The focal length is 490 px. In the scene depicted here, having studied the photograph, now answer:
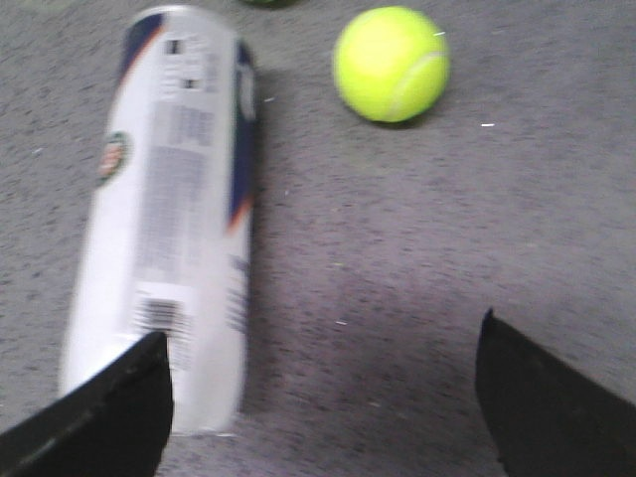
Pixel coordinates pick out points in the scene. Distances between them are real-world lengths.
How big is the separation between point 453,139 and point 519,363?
0.250m

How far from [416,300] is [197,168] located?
5.49 inches

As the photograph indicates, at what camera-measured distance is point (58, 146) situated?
313 mm

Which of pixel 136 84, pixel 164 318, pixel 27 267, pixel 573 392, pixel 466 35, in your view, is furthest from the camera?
pixel 466 35

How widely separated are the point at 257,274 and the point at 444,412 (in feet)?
0.402

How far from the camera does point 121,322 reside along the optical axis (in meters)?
0.199

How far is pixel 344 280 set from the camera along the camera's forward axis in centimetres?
27.8

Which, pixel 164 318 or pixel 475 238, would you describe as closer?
pixel 164 318

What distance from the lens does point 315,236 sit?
0.290 meters

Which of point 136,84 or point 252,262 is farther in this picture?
point 252,262

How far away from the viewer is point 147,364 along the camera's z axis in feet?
0.321

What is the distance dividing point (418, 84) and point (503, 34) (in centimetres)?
12.8

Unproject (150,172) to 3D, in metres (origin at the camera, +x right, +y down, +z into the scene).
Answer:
(-0.073, -0.024, 0.220)

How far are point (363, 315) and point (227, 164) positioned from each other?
11.0 centimetres

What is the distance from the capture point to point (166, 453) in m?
0.240

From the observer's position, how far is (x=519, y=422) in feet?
0.305

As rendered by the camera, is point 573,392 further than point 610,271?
No

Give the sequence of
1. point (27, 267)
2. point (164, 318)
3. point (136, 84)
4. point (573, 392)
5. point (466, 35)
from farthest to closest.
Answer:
point (466, 35), point (27, 267), point (136, 84), point (164, 318), point (573, 392)

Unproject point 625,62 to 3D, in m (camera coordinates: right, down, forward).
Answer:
(0.224, -0.119, 0.356)

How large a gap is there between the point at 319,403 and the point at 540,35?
307 mm

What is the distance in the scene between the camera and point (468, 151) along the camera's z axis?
1.045ft

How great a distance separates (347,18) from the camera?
36.9cm

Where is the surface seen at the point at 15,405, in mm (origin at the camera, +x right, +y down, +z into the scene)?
(-150, 90, 247)
